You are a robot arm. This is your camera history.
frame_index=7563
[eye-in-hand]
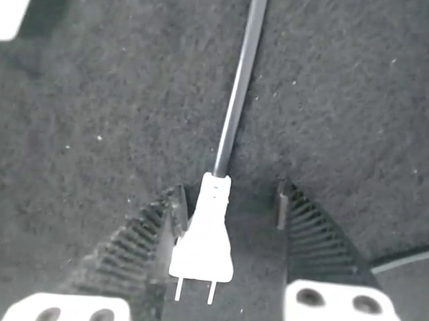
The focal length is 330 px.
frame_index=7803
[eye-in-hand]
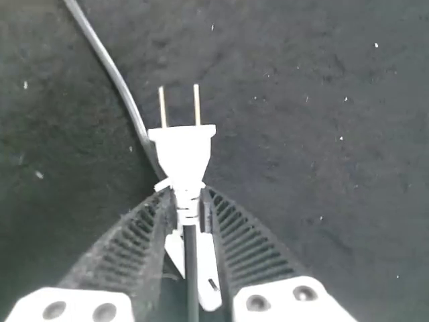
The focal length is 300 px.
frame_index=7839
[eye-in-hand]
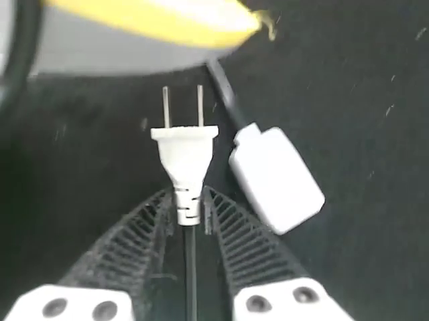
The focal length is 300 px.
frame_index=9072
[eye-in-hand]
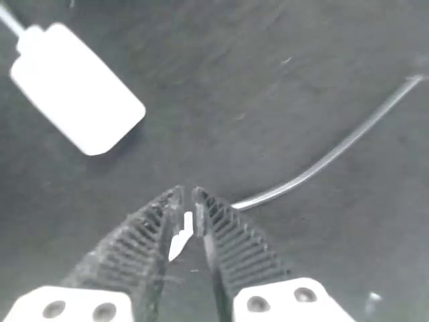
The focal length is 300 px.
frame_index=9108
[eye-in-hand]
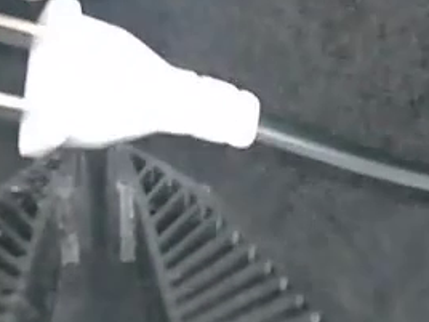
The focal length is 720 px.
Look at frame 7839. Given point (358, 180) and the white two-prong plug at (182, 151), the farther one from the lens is point (358, 180).
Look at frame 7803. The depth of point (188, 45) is 6 in.
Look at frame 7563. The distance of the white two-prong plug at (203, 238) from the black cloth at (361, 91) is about 3 in.
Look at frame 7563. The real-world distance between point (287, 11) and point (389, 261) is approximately 4 in.
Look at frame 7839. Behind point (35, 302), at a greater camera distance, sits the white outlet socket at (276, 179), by 3 in.
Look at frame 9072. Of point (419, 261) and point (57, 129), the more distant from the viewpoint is point (419, 261).
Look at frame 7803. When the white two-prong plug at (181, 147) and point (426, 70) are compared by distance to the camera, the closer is the white two-prong plug at (181, 147).
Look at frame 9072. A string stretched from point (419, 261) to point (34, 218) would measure 8 in.
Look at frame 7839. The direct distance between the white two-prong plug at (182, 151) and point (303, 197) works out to 3 in.
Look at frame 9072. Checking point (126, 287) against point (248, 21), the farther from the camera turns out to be point (248, 21).
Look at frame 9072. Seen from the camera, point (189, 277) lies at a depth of 6 in.
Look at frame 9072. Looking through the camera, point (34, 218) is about 6 in away.
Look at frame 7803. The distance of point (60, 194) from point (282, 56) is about 5 in.
